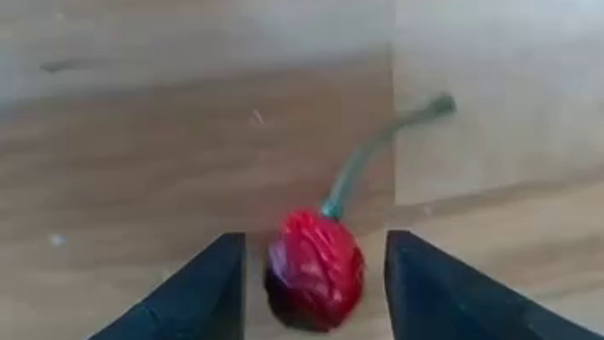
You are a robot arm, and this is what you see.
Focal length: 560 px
| the small red cherry at (314, 280) distance from viewpoint | 4.2 inches |
| the spot at (9, 129) distance from viewpoint | 3.8 inches |
| the spot at (91, 19) distance from viewpoint | 3.7 inches |
| the spot at (232, 105) distance from viewpoint | 4.2 inches |
| the spot at (332, 339) distance from viewpoint | 5.1 inches |
| the spot at (393, 127) distance from viewpoint | 4.5 inches |
| the small red cherry at (314, 280) to the spot at (232, 105) straight line | 1.5 inches |
